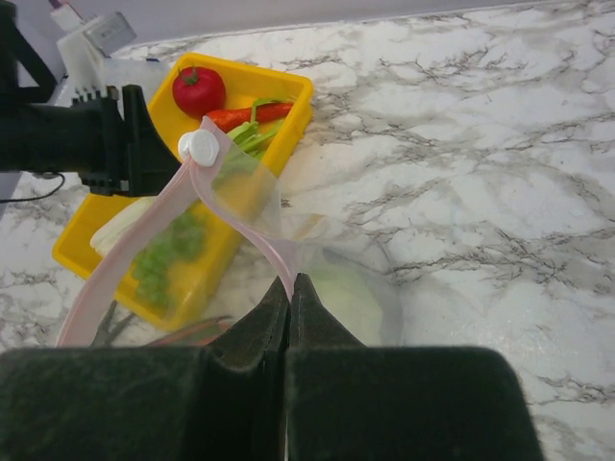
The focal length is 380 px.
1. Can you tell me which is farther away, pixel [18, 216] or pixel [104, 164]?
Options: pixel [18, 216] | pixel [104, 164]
pixel [18, 216]
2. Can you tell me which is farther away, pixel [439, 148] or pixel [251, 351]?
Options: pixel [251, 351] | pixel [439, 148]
pixel [439, 148]
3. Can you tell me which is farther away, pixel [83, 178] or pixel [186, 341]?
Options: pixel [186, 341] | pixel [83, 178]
pixel [186, 341]
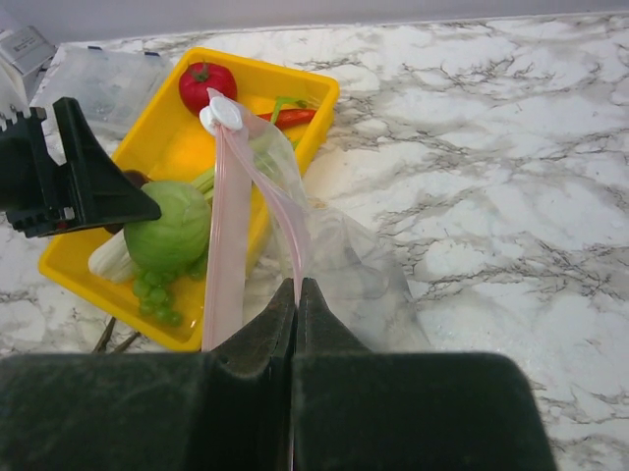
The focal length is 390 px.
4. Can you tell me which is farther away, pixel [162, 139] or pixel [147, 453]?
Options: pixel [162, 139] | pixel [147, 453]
pixel [162, 139]
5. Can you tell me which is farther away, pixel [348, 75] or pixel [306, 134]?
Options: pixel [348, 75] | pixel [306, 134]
pixel [348, 75]
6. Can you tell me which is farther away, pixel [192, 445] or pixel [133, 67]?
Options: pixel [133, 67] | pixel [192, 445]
pixel [133, 67]
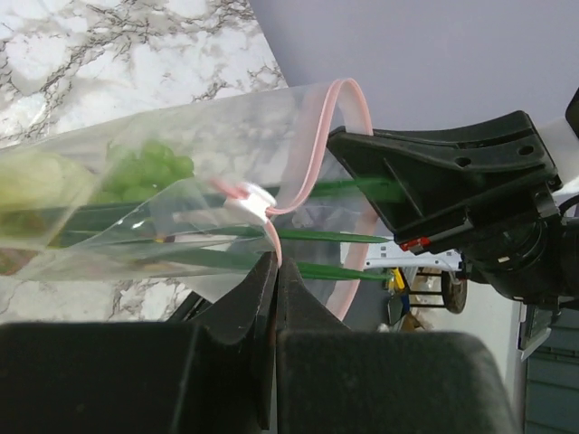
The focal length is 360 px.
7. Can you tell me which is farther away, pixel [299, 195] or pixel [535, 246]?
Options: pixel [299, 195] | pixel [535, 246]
pixel [535, 246]
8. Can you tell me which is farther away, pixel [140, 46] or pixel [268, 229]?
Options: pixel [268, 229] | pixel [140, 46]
pixel [140, 46]
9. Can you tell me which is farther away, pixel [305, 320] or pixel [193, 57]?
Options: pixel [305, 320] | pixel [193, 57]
pixel [193, 57]
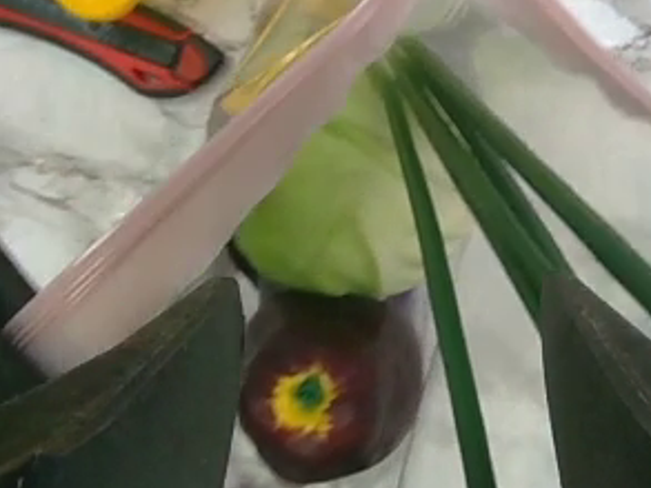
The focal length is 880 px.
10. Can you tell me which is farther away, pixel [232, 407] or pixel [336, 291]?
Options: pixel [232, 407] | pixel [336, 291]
pixel [336, 291]
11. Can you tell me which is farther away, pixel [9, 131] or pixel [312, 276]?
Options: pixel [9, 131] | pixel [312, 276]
pixel [9, 131]
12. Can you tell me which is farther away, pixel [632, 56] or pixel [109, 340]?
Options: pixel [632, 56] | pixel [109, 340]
pixel [632, 56]
